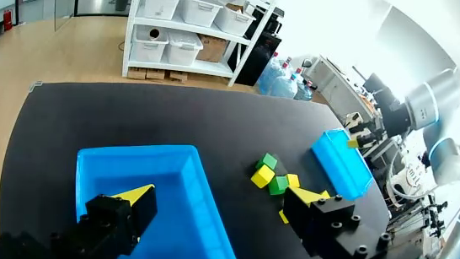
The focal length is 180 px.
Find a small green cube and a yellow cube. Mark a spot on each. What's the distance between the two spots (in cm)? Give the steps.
Small green cube: at (277, 185), depth ~ 32.0 cm
Yellow cube: at (263, 176), depth ~ 32.0 cm
Offset across the image ~ 3.7 cm
Depth offset = 32.0 - 32.0 = 0.0 cm
Distance = sqrt(offset across the image**2 + depth offset**2) = sqrt(3.7**2 + 0.0**2) = 3.7 cm
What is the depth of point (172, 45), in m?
1.338
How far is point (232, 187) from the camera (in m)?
0.312
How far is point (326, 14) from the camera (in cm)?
213.4
